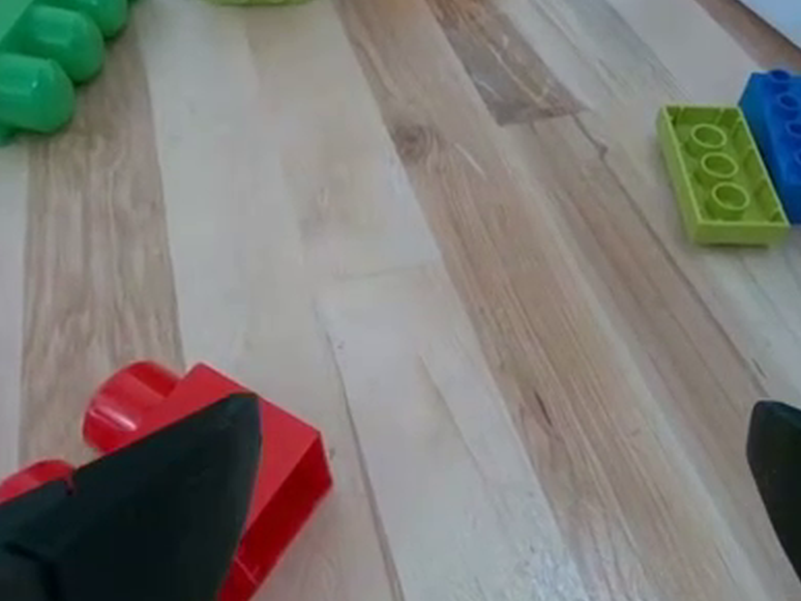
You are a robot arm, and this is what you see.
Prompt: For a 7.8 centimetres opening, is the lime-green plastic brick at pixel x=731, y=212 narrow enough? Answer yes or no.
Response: yes

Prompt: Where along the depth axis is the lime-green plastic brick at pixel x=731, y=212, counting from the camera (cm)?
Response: 23.3 centimetres

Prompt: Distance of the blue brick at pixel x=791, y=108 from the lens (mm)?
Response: 253 millimetres

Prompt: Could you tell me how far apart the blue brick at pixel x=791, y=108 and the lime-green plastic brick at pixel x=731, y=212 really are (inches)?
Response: 2.2 inches

